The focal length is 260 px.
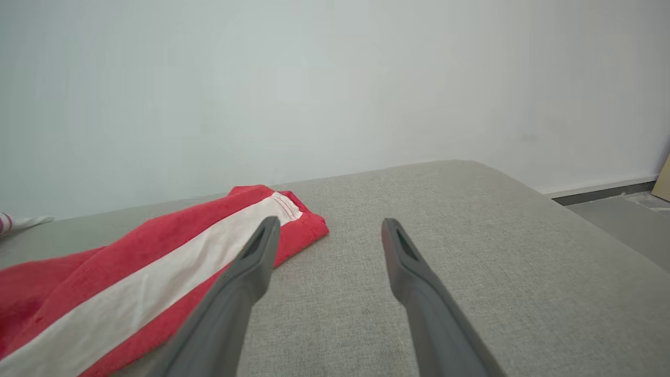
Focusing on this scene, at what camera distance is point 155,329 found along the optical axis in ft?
0.59

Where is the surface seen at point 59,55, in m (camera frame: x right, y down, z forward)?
(-0.617, -0.299, 0.547)

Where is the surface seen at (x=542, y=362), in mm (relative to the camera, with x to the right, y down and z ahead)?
(135, 112, 158)

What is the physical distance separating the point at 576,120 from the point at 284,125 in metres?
0.83

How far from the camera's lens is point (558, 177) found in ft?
2.70

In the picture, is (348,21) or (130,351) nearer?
(130,351)

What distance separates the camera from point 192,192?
0.72 metres

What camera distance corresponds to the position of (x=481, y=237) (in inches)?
10.55

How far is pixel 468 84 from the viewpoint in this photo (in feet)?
2.12

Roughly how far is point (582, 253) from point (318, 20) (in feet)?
1.97

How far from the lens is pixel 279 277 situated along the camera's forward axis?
9.51 inches

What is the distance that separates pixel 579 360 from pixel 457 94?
63.0 centimetres

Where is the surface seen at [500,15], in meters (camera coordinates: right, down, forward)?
(0.389, -0.401, 0.580)

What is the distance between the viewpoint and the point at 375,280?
0.23 meters

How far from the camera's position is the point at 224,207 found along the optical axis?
0.27 m

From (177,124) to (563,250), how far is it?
0.76 m

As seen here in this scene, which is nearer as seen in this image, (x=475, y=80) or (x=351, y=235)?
(x=351, y=235)

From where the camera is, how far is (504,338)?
0.17 metres

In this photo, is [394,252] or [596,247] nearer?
[394,252]

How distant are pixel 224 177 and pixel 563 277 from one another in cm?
71.1

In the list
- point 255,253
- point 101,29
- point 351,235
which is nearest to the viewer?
point 255,253

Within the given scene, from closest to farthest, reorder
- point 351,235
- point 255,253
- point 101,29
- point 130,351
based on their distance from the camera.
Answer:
point 255,253
point 130,351
point 351,235
point 101,29

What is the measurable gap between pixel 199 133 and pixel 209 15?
267mm
